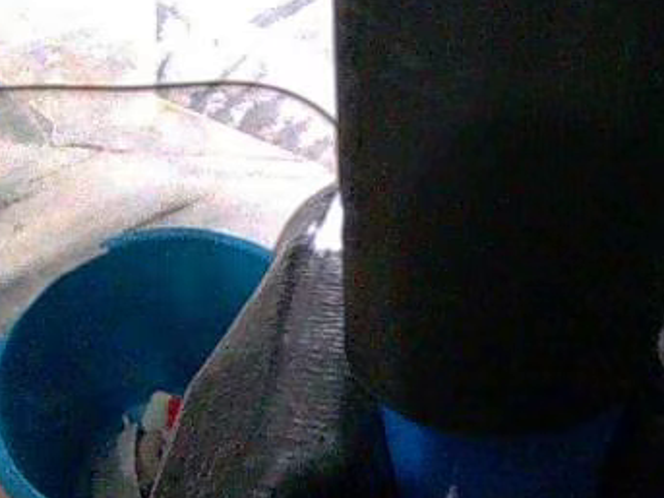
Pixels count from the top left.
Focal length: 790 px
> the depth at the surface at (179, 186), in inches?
~42.1 in
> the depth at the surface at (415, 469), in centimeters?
~6.2 cm
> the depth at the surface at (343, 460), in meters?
~0.058 m
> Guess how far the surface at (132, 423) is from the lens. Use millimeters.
~836 mm
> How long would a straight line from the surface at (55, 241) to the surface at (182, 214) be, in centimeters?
~15.4 cm
